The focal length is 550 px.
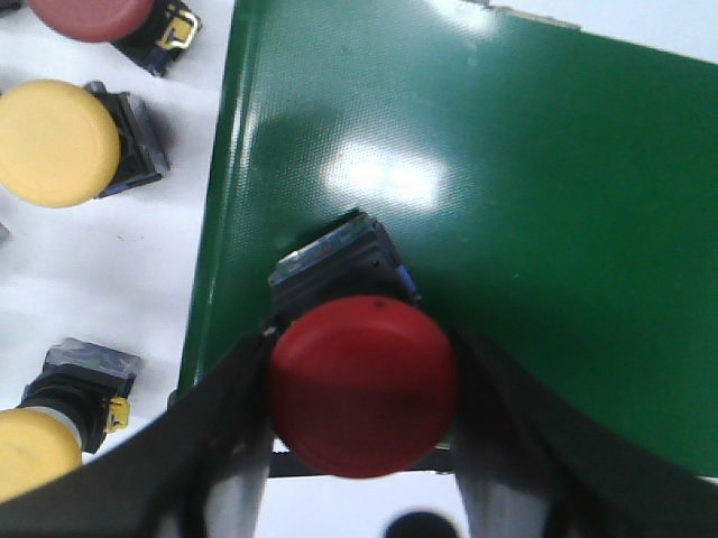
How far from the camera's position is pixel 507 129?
0.605 ft

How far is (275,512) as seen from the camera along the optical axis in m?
0.276

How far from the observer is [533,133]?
186 millimetres

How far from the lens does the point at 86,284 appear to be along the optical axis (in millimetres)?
246

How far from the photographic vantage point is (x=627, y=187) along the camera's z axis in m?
0.192

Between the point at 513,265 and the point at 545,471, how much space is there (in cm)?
12.3

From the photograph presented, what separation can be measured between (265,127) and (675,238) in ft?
0.487

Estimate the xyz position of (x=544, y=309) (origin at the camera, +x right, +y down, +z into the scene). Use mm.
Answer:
(66, 23, 197)

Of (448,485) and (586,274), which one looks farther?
(448,485)

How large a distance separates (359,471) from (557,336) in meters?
0.113

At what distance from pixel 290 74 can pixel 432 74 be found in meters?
0.046

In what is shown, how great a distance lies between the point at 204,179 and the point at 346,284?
0.123 meters

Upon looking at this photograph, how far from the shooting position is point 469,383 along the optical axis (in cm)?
11.3

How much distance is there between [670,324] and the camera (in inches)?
8.00

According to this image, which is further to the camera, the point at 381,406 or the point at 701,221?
the point at 701,221

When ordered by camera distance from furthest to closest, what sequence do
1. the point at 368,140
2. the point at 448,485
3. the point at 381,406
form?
the point at 448,485 → the point at 368,140 → the point at 381,406

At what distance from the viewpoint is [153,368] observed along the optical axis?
255 mm

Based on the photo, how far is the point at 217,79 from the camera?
236mm

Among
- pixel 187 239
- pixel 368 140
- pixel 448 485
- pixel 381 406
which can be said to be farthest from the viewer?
pixel 448 485

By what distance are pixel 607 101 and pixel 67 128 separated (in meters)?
0.172

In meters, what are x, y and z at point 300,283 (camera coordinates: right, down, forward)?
(-0.016, 0.010, 0.148)

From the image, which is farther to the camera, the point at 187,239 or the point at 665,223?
the point at 187,239

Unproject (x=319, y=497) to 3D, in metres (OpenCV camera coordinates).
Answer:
(-0.020, 0.127, 0.277)
